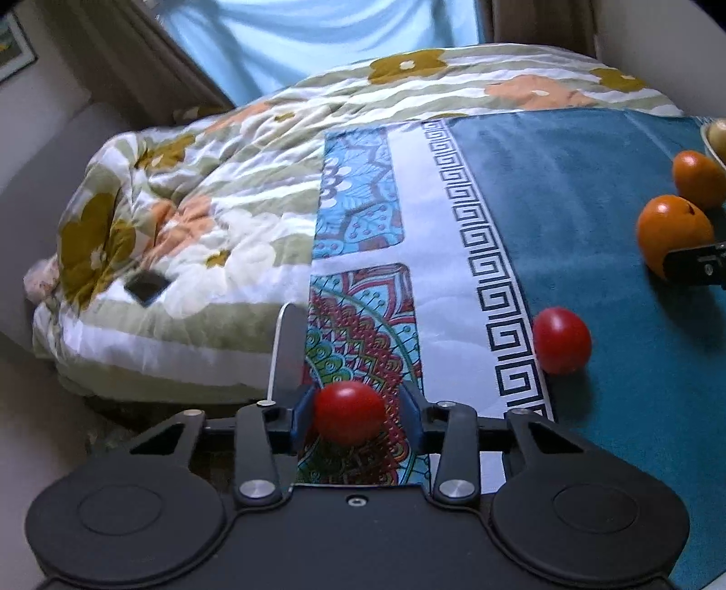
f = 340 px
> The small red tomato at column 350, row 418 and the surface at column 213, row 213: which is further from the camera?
the surface at column 213, row 213
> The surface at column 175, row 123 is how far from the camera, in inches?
around 51.1 inches
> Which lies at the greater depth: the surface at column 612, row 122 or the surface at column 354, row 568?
the surface at column 612, row 122
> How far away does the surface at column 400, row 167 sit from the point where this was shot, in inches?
around 11.1 inches
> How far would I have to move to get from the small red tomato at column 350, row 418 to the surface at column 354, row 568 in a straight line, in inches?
around 3.9 inches
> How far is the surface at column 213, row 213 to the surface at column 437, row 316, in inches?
around 28.2 inches
